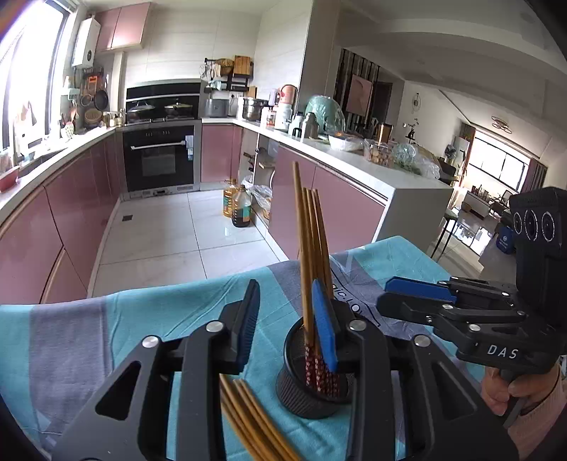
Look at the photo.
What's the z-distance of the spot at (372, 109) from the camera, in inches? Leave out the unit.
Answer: 130.5
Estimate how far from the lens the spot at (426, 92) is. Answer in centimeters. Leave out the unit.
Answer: 335.3
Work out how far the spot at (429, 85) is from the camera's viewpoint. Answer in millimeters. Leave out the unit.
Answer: 2826
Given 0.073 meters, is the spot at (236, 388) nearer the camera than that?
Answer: Nope.
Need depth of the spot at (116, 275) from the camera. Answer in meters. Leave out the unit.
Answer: 1.070
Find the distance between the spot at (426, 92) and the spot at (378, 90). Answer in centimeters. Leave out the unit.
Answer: 152.4
